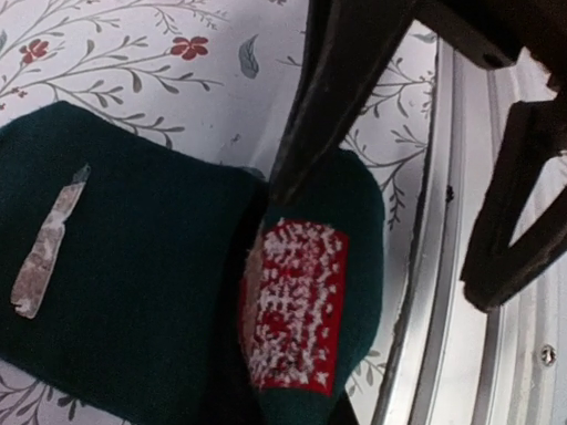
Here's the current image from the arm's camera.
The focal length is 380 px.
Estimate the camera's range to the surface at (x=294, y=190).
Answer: 8.7 cm
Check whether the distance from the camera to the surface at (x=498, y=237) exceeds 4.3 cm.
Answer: Yep
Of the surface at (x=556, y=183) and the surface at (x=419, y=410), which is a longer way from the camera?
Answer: The surface at (x=556, y=183)
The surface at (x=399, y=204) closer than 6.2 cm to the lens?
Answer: Nope
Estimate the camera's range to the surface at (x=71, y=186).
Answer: 11.0 cm
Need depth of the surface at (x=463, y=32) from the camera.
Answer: 10.0 cm
